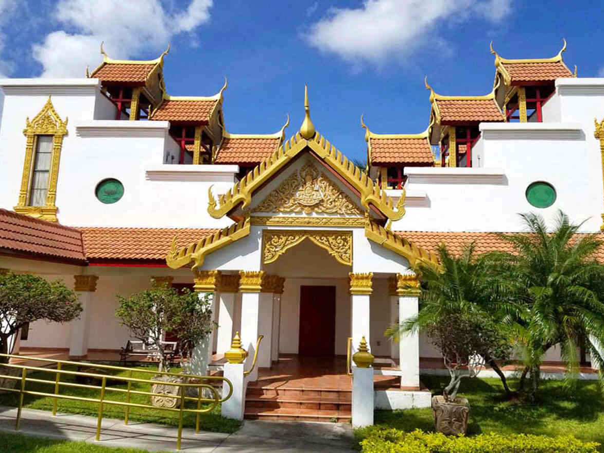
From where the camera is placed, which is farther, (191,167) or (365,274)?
(191,167)

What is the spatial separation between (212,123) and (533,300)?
12454mm

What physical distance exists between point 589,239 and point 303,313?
784 cm

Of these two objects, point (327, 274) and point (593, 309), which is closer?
point (593, 309)

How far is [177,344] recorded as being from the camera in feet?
32.3

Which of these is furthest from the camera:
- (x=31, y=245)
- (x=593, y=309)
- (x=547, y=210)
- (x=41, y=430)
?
(x=547, y=210)

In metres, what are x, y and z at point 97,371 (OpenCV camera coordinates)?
(-4.81, 3.40, 11.33)

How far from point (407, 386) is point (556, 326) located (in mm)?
2831

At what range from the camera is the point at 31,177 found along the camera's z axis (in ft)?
48.7

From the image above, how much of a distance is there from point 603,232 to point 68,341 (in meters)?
15.6

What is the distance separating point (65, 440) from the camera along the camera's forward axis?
6540 mm

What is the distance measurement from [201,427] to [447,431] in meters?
3.80

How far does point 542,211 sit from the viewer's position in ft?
44.6

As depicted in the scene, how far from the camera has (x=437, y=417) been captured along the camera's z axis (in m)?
7.34

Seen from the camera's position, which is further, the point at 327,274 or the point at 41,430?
the point at 327,274

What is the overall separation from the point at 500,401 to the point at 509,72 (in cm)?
1055

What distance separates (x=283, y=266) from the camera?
1187 centimetres

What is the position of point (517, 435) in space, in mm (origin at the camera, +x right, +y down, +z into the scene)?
(2791, 2708, 6100)

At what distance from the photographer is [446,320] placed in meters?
7.76

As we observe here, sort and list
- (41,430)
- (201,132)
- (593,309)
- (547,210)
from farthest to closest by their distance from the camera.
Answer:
1. (201,132)
2. (547,210)
3. (593,309)
4. (41,430)

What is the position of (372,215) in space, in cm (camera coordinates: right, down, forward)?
(138, -22, 927)

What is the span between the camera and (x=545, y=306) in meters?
8.40

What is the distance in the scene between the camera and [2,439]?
631 cm
